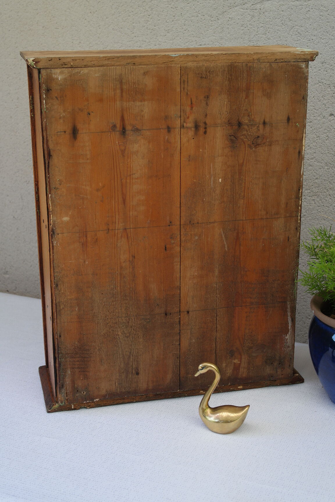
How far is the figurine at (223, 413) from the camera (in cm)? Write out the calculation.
Edge pixels: (194, 374), (239, 427)
True size ≈ 10.8 cm
Size in pixels = √((239 - 194)² + (427 - 374)²) = 70 px
Focal length ≈ 810 px
Distance from the camera = focal length × true size / size in pixels = 810 × 10.8 / 70 = 125.0 cm
